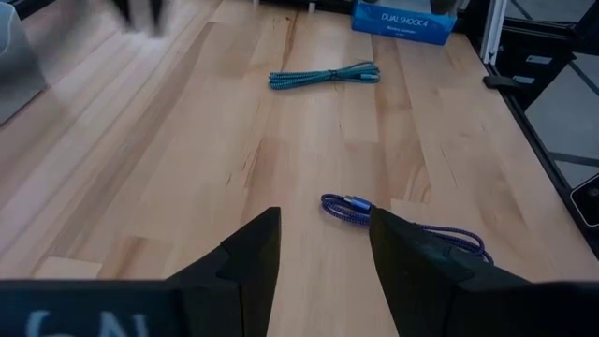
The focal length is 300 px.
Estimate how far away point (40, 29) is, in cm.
43.5
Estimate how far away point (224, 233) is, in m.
0.262
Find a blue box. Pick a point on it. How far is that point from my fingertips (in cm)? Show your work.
Where the fingertips would meet: pixel (330, 225), depth ~ 11.0 cm
Blue box: pixel (402, 19), depth ~ 53.5 cm
Forward = object depth - fingertip depth = 53.5 - 11.0 = 42.5 cm
Right of the fingertips ~ 16.9 cm
Down from the fingertips ~ -29.2 cm
Distance = sqrt(forward**2 + right**2 + down**2) = sqrt(42.5**2 + 16.9**2 + (-29.2)**2) = 54.3 cm
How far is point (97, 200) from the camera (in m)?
0.267
